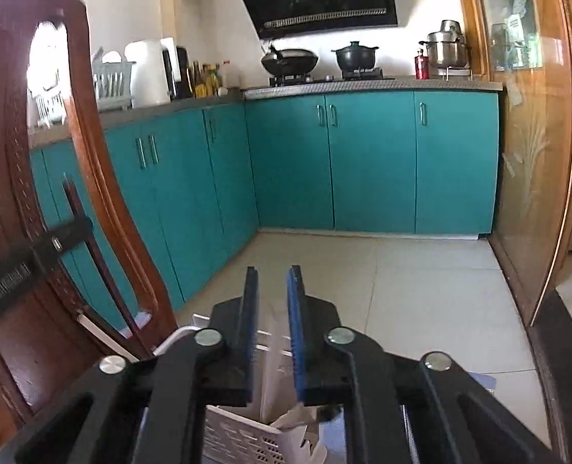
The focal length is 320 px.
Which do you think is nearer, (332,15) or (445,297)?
(445,297)

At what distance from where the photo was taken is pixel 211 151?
127.1 cm

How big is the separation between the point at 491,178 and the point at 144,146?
148.3 centimetres

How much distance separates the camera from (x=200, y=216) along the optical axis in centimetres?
122.7

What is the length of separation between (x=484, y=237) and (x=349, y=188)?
0.793 meters

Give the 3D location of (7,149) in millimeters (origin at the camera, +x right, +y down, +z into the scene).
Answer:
(-283, -75, 217)

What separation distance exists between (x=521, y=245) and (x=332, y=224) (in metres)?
0.952

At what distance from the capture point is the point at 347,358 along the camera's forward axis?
3.02 inches

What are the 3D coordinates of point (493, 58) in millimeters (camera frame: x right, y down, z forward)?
(1057, -827, 1136)

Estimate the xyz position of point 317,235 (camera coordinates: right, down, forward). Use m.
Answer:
(0.170, 0.021, 1.679)

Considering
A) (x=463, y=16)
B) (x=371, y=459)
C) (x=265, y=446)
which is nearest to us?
(x=371, y=459)

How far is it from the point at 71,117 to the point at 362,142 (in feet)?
4.240

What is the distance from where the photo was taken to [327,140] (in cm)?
144.7

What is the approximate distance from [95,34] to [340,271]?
1641mm

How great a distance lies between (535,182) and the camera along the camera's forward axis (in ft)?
2.813

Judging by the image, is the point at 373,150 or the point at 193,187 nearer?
the point at 193,187

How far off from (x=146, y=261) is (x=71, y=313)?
13.3cm

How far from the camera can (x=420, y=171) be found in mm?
1366

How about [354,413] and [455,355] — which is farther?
[455,355]

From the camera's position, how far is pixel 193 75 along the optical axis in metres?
1.672

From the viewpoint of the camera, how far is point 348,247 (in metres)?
1.544

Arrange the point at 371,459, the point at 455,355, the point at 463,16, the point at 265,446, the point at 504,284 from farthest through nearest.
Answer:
the point at 463,16 > the point at 504,284 > the point at 455,355 > the point at 265,446 > the point at 371,459

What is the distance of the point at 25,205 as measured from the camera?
0.784 ft
